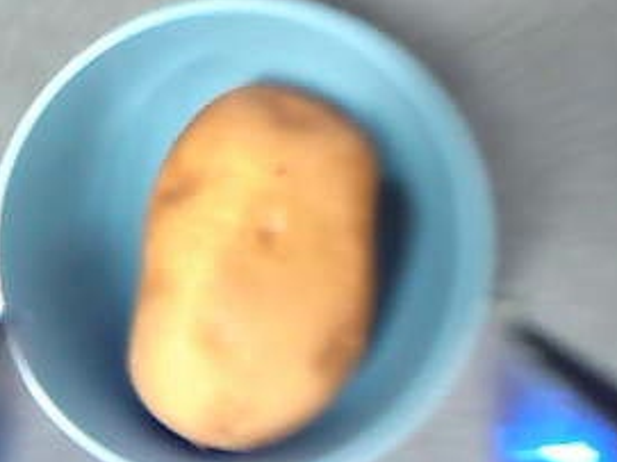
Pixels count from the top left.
Suppose the blue bowl @ (92, 142) gets flicked horizontally so it leaves the picture as soon as possible. Does it go right or left?
[A] left
[B] right
[A]
If this photo were rotated 180 degrees, which side would the blue bowl @ (92, 142) be on, right or left?
[A] right
[B] left
[A]
